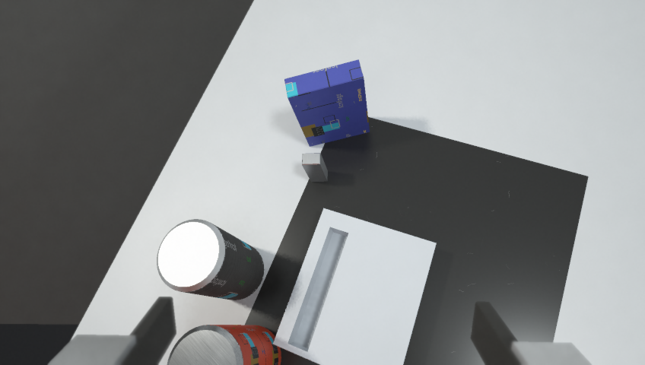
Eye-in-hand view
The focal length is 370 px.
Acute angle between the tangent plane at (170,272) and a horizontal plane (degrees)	0 degrees
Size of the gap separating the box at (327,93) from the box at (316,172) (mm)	35 millimeters
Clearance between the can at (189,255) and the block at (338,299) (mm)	46 millimeters
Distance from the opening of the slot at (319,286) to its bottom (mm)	25 millimeters
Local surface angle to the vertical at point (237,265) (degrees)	0 degrees
